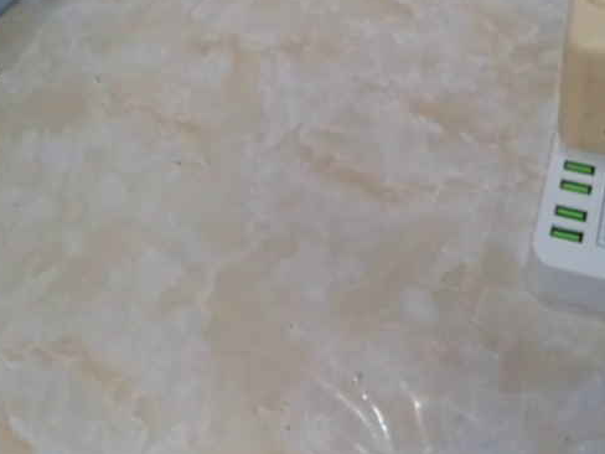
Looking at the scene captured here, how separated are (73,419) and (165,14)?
0.246 m

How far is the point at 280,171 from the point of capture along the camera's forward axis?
30.6cm

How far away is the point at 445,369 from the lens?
246 millimetres

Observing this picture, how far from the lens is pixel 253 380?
26.0 cm

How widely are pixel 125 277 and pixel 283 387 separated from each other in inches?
3.74

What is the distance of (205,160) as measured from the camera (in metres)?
0.318

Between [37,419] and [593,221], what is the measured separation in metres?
0.251

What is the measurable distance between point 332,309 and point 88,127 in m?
0.181

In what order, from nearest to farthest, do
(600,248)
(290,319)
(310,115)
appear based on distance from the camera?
(600,248)
(290,319)
(310,115)

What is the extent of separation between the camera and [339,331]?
10.33 inches

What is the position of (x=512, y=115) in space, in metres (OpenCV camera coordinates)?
(0.102, -0.054, 0.294)

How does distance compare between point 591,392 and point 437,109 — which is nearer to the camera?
point 591,392

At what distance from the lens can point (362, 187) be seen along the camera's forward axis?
0.292m

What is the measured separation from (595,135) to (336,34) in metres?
0.166

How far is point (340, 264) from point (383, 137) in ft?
0.230

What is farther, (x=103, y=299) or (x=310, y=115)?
(x=310, y=115)

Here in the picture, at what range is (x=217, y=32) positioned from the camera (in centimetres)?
36.1

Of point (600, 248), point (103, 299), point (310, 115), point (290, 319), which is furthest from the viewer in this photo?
point (310, 115)

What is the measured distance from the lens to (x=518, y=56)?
1.018 feet

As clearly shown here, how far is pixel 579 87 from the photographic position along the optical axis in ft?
0.687

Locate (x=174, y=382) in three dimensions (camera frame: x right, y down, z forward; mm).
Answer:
(-55, 67, 266)

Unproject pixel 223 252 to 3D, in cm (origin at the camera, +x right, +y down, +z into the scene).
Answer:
(-3.6, 1.2, 29.1)

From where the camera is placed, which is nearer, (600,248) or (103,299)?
(600,248)
